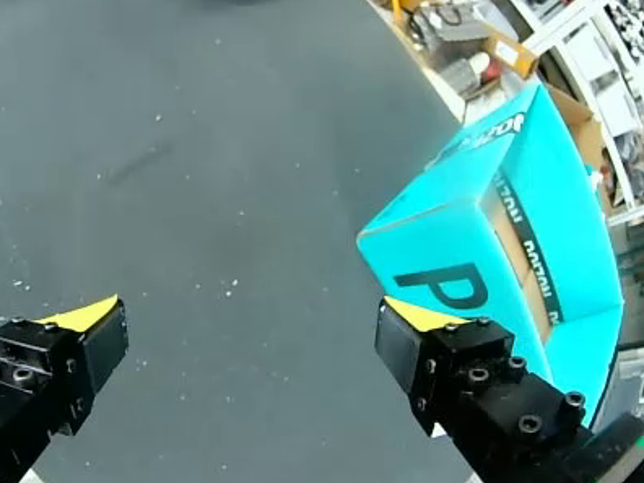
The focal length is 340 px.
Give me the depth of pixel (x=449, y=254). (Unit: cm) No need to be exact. approx. 26 cm
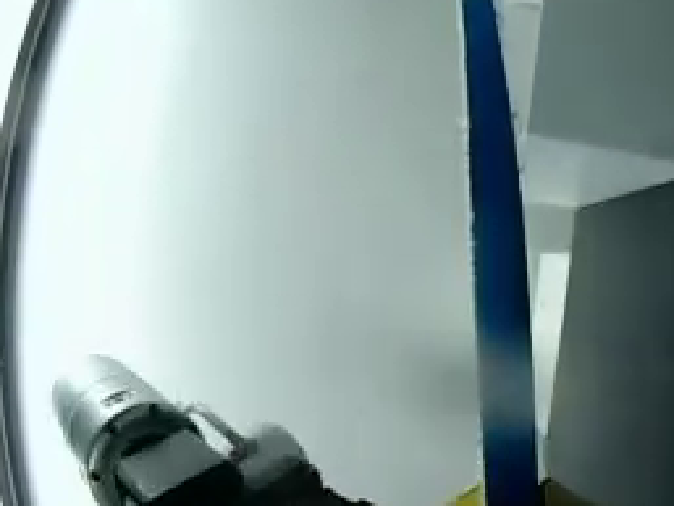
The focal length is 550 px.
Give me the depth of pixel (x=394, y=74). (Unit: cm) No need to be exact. approx. 161 cm
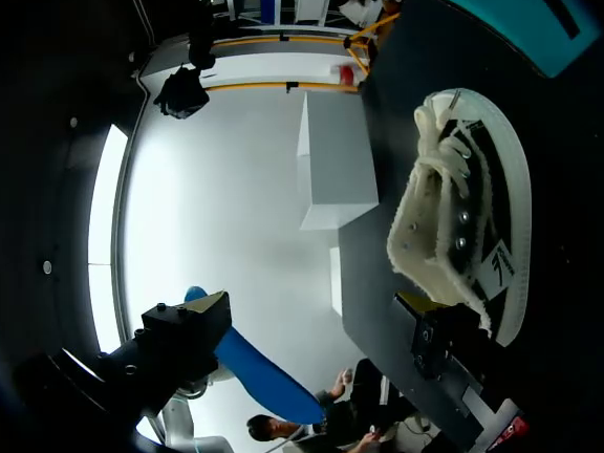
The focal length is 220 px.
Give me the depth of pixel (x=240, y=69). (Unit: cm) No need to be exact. approx. 180 cm
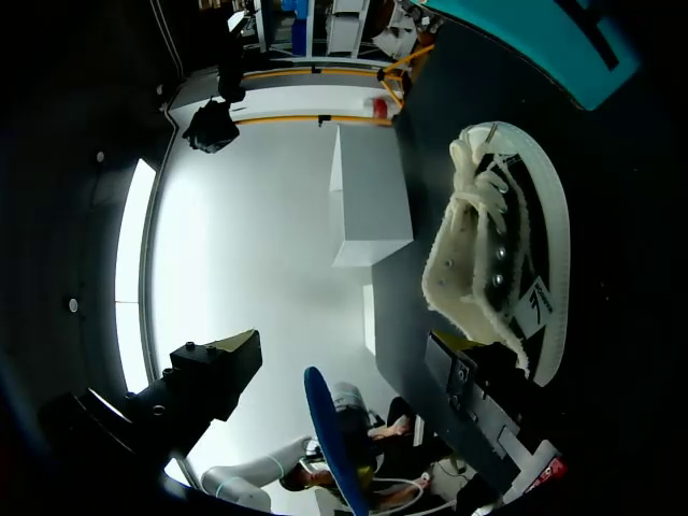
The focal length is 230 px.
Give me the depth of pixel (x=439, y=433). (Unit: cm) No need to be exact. approx. 29 cm
